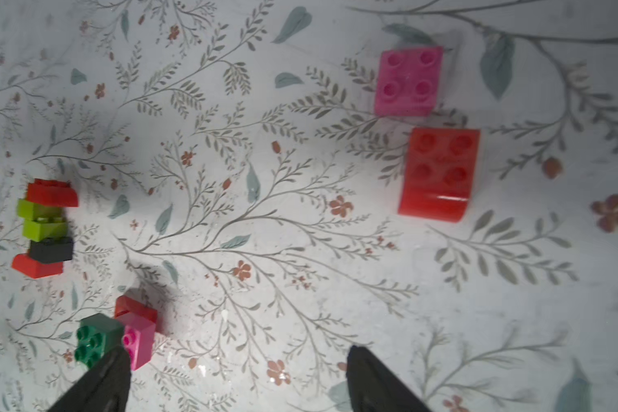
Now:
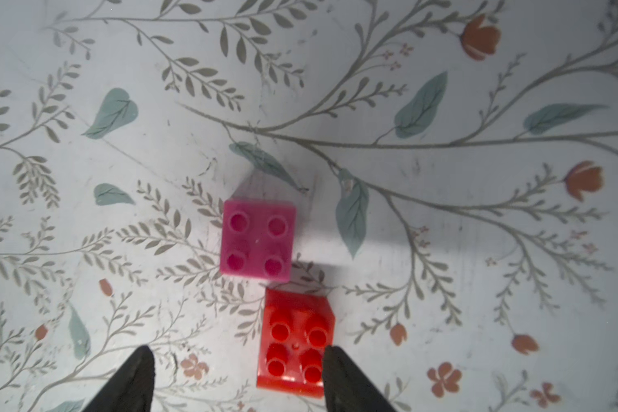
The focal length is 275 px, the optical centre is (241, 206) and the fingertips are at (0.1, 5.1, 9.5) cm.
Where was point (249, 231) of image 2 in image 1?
[401, 68]
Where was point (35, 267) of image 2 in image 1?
[228, 137]
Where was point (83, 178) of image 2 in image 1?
[268, 71]
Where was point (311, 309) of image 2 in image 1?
[457, 132]
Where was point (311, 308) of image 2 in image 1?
[457, 132]
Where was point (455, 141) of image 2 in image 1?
out of view
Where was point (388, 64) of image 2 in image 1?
out of view
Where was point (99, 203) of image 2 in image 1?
[278, 87]
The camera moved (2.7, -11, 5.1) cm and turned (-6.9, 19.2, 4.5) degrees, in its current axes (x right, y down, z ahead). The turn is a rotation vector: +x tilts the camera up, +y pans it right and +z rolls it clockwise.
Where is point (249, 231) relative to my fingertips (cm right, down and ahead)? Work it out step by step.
Match in image 1: (401, 68)
Lens distortion: small, but non-square pixels can throw off triangulation
Depth by eye ≈ 12.0 cm
Right of the camera = (x - centre x) × depth / focal length = (249 - 241) × 12.0 / 275 = 0.3 cm
Down from the camera = (y - centre y) × depth / focal length = (231 - 206) × 12.0 / 275 = 1.1 cm
From the fingertips = (right, down, depth) - fingertips = (0.3, 1.1, 12.0) - (0.1, 5.1, 9.5) = (0.2, -4.0, 2.5) cm
Between the fingers? no
